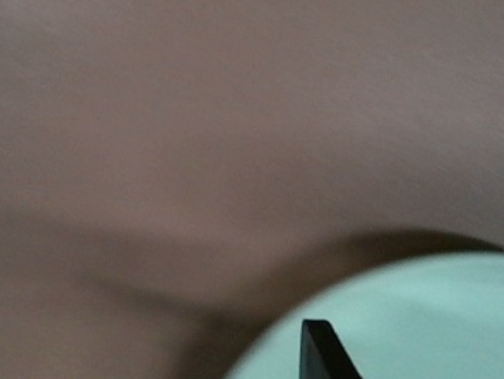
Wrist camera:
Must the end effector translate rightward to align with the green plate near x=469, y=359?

Yes

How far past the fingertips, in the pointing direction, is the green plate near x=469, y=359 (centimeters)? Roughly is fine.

Ignoring sideways offset, the green plate near x=469, y=359 is ahead of the fingertips along the gripper's pointing direction by 4 centimeters.

